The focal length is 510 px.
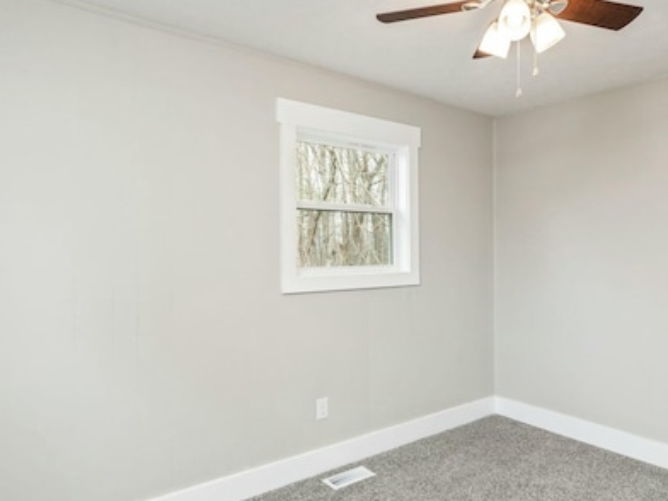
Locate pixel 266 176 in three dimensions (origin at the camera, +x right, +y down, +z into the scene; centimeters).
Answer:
(-37, -42, 297)

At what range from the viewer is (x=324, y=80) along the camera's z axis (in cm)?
320

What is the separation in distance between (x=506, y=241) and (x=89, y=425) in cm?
308

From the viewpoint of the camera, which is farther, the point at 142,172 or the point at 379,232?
the point at 379,232

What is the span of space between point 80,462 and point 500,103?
3.37 meters

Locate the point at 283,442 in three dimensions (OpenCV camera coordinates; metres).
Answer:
(-0.28, 1.12, 3.02)

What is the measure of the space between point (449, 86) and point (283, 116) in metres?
1.16

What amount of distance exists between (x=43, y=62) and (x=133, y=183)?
61 centimetres

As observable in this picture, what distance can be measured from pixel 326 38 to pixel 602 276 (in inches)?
93.6

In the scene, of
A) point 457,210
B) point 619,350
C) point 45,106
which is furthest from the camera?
point 457,210

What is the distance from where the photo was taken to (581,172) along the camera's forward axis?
348 cm

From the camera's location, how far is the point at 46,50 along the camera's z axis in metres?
2.38

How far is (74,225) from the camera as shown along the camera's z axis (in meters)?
2.43

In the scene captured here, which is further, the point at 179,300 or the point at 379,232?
the point at 379,232

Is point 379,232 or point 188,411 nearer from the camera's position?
point 188,411

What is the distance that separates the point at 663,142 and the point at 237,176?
260 cm

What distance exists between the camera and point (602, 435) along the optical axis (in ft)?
10.9

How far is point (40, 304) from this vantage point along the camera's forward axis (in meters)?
2.35

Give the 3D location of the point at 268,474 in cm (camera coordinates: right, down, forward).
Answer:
(-36, 127, 294)

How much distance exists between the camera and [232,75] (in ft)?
9.41

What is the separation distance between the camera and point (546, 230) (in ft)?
12.2

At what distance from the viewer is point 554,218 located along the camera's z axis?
366cm

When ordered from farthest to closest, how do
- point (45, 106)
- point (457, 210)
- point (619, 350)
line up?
point (457, 210) → point (619, 350) → point (45, 106)
